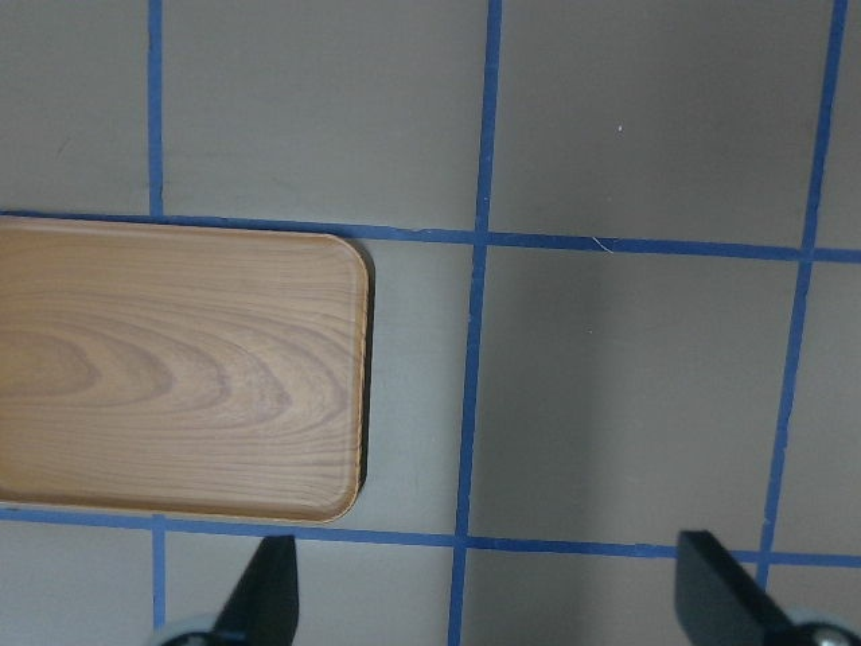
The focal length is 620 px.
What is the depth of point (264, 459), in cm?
49.5
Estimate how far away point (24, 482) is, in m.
0.50
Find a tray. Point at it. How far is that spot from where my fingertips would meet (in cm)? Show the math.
Where the fingertips would meet: at (482, 549), depth: about 16.0 cm
Tray: at (183, 362), depth: about 48.6 cm
Ahead = object depth - fingertip depth = 48.6 - 16.0 = 32.6 cm
Right of the fingertips: about -20.8 cm
Down from the fingertips: about -2.8 cm
Total distance = sqrt(ahead^2 + right^2 + down^2) = sqrt(32.6^2 + (-20.8)^2 + (-2.8)^2) = 38.8 cm
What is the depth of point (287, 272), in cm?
47.5
